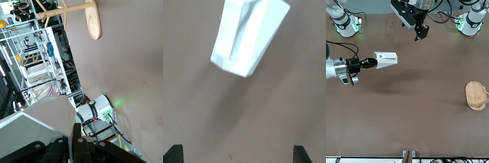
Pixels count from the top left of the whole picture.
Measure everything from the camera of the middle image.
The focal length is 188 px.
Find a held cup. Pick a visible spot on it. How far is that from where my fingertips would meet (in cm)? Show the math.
Where the fingertips would meet: pixel (238, 156), depth ≈ 16.4 cm
Held cup: pixel (249, 26), depth ≈ 30.6 cm
Forward = object depth - fingertip depth = 30.6 - 16.4 = 14.2 cm
Right of the fingertips ≈ 1.0 cm
Down from the fingertips ≈ -15.9 cm
Total distance = √(forward² + right² + down²) = √(14.2² + 1.0² + (-15.9)²) = 21.3 cm
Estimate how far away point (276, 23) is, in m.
0.326
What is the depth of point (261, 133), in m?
0.638
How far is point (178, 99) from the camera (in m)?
0.609
